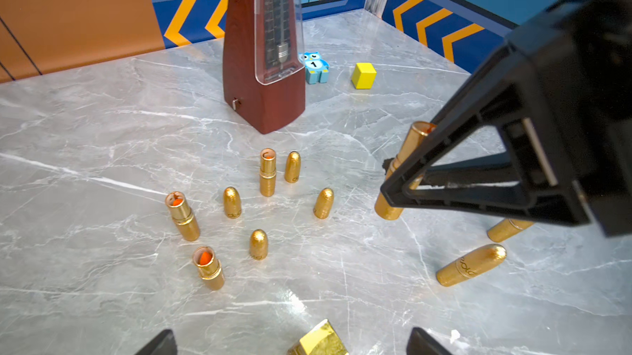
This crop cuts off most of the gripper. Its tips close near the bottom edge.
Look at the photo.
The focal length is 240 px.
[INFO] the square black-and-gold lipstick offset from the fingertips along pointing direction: 1.1 inches
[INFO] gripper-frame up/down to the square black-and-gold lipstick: down 1.9 inches
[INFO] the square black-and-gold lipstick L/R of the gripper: right
